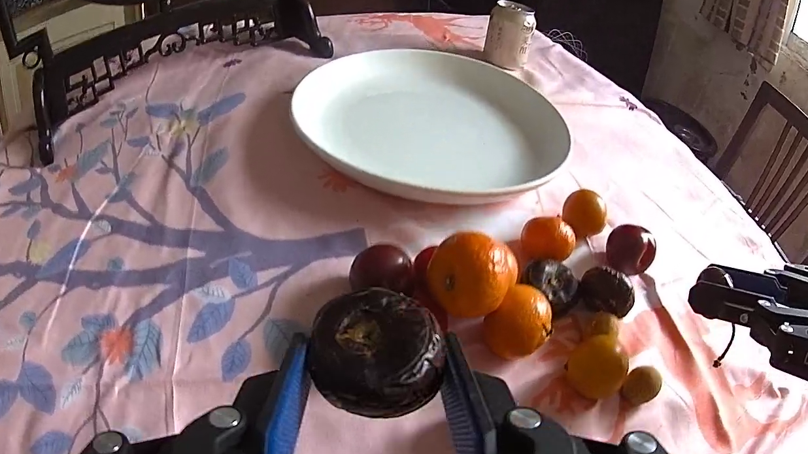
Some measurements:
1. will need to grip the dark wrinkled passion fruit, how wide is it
37 mm.
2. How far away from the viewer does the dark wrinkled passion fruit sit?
103 mm.
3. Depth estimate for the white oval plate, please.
369 mm.
